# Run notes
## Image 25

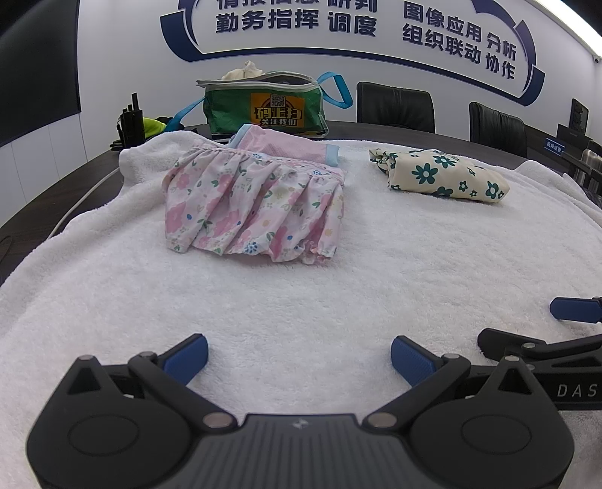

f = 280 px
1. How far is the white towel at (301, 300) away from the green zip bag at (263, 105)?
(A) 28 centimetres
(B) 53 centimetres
B
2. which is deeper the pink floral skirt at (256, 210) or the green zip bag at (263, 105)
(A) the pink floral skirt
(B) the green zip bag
B
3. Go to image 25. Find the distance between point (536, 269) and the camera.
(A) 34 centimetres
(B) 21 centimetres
B
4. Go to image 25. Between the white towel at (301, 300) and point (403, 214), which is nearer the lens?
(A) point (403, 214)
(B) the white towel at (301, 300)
B
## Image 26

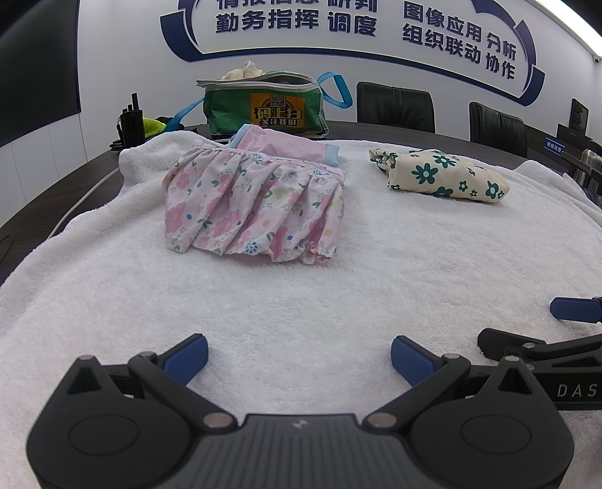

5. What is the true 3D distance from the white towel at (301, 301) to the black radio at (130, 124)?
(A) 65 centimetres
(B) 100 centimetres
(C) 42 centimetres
A
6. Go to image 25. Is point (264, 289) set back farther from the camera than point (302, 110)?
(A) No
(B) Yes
A
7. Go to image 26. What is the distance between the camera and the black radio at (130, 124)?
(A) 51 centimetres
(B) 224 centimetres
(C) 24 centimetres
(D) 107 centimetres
A
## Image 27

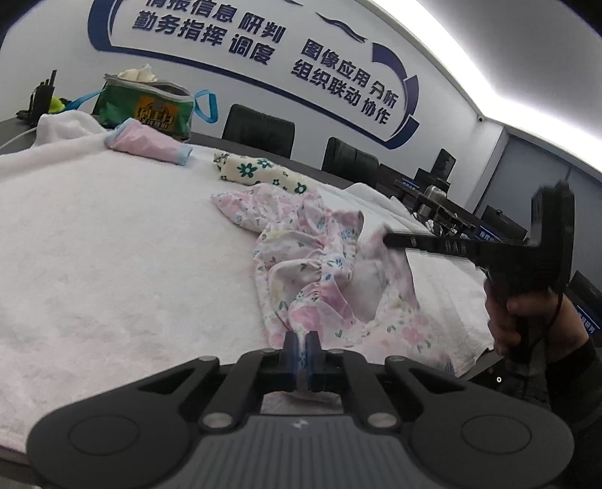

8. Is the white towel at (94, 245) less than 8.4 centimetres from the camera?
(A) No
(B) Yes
A
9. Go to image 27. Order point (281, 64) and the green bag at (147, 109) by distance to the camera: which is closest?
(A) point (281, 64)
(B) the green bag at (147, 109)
B
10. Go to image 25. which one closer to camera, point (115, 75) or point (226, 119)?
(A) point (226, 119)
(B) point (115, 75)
A
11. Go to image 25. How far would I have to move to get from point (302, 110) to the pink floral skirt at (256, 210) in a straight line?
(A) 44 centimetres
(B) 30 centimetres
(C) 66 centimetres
A
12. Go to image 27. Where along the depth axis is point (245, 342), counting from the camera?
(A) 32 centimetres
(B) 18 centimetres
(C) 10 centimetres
B
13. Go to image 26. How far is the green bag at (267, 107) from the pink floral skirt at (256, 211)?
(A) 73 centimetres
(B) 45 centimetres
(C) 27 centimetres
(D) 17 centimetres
B
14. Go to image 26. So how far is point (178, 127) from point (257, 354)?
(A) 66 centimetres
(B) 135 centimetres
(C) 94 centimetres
A
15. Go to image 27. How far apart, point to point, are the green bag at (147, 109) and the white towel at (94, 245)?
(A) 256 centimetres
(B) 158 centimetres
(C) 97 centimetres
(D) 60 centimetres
D
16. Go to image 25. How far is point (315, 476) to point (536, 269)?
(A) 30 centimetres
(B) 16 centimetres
A
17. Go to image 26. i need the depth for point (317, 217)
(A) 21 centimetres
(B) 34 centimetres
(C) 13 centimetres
A
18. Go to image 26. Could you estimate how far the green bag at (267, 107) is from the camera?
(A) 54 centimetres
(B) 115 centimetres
A
